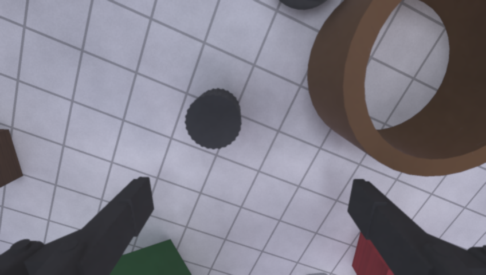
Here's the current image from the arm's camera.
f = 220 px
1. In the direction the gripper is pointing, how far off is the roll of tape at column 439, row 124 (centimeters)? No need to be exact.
That'd be 2 cm.
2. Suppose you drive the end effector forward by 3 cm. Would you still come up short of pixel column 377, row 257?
No
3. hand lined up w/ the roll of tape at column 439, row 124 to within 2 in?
No
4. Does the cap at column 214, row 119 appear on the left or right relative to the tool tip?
Should be left.
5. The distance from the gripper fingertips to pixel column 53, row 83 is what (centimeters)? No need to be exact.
I'd put it at 13 cm.
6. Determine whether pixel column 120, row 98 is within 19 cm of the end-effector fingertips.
Yes
